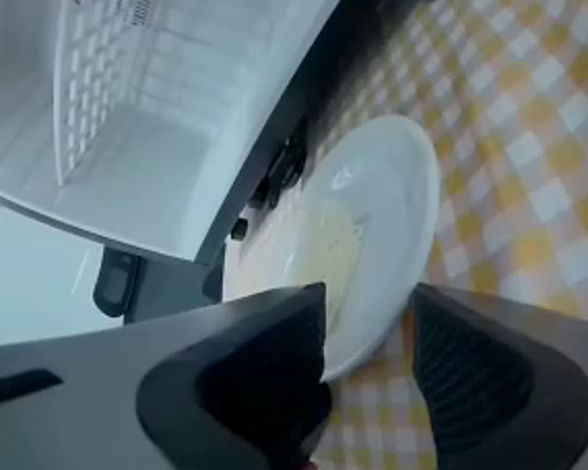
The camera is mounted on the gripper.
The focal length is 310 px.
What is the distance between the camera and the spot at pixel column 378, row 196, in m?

Approximately 0.145 m

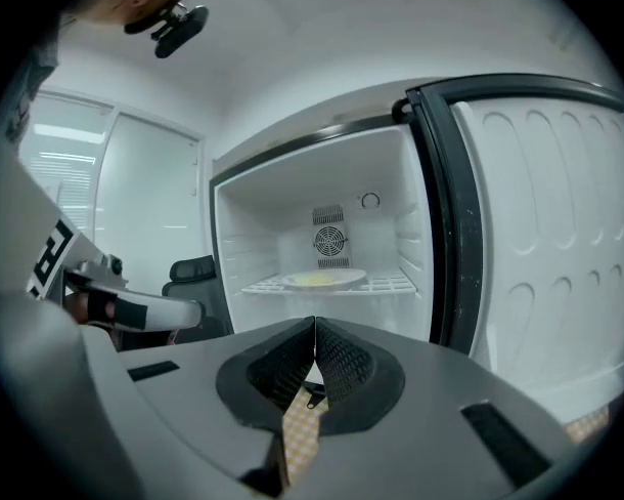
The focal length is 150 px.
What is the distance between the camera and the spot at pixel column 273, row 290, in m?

Approximately 0.305 m

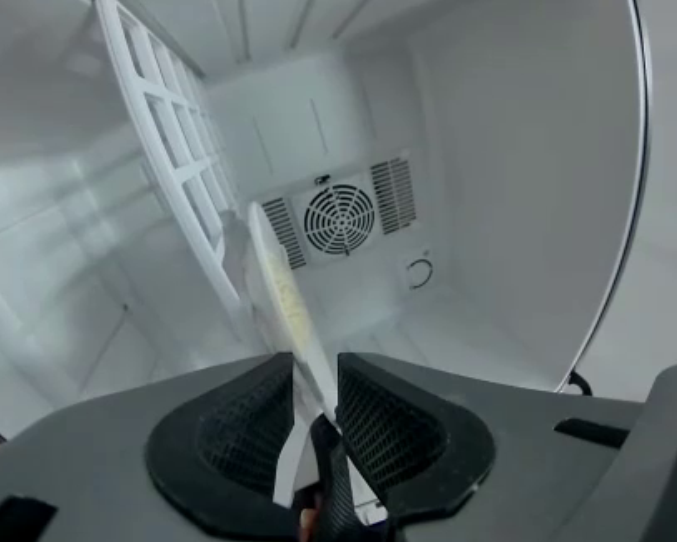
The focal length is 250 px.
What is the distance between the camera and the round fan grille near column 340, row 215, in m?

Approximately 0.266 m

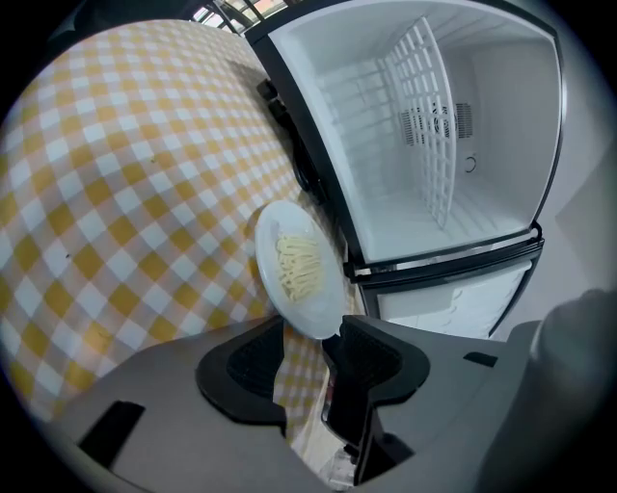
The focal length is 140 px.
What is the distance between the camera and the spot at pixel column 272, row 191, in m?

Approximately 0.136 m

